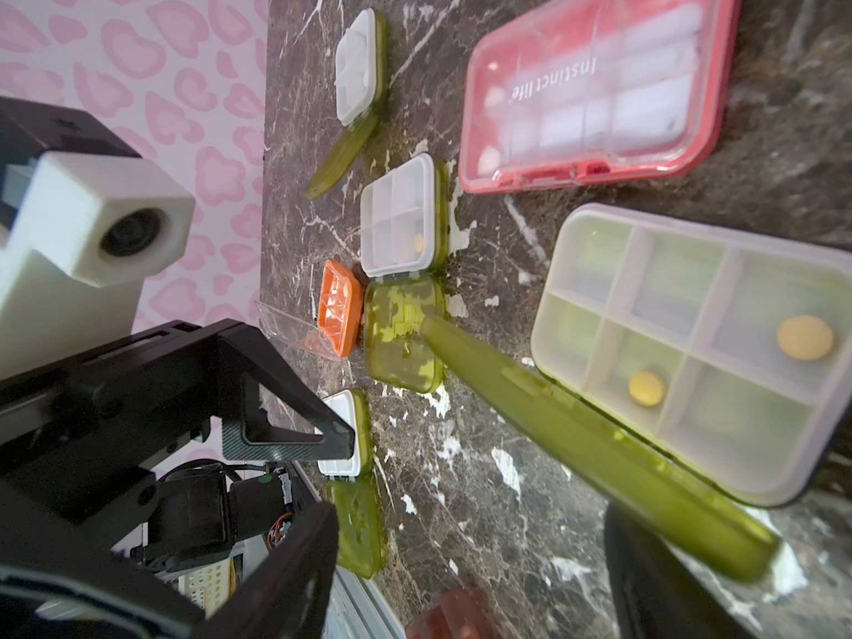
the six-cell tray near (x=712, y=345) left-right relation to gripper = right
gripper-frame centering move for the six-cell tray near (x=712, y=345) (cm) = right 7.2, up 3.1
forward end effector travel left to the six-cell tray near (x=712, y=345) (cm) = 3.1
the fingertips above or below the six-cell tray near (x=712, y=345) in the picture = below
